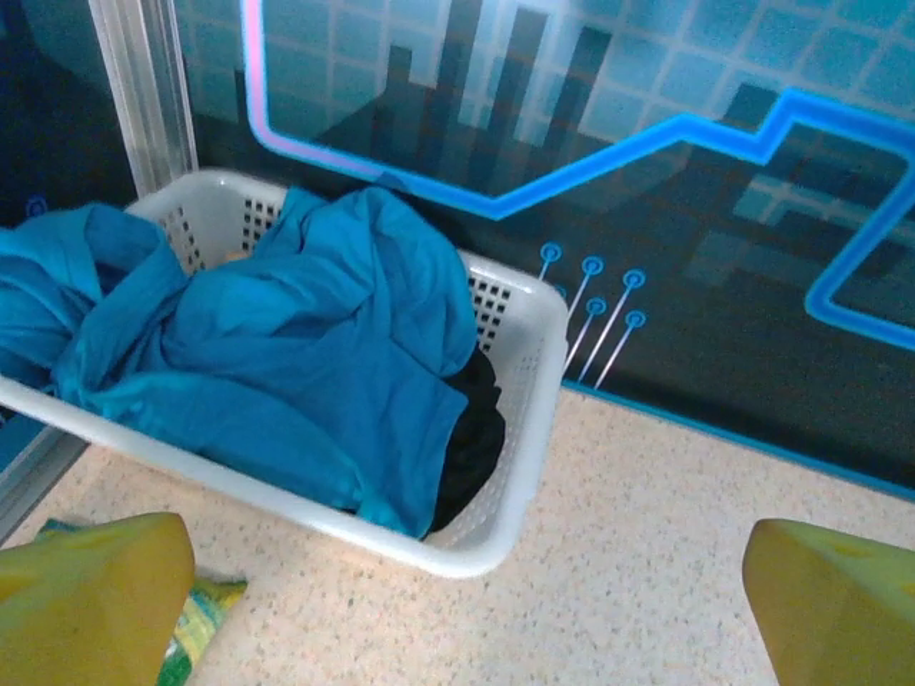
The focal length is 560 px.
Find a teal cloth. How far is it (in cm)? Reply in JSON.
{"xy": [290, 363], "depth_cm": 36.9}
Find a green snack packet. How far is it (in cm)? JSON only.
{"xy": [210, 599], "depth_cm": 33.4}
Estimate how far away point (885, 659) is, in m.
0.064
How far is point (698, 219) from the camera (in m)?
0.420
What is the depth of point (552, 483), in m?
0.461
